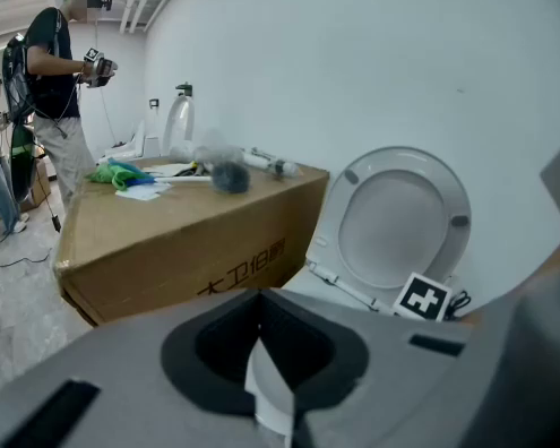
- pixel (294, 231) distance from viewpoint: 63 centimeters
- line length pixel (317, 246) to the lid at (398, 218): 23 centimeters
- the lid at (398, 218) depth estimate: 37 centimeters
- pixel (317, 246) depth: 51 centimeters
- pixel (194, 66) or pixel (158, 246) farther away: Pixel (194, 66)
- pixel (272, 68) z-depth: 62 centimeters
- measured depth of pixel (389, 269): 40 centimeters
